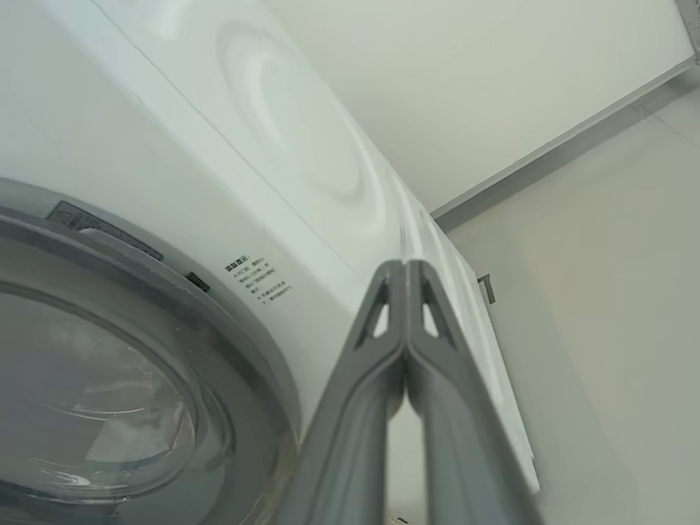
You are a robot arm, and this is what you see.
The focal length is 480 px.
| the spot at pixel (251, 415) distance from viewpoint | 39.1 cm |
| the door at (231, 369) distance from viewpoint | 36.8 cm |
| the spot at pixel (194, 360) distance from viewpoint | 37.7 cm |
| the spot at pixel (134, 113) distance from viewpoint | 31.6 cm |
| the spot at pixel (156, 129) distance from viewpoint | 32.1 cm |
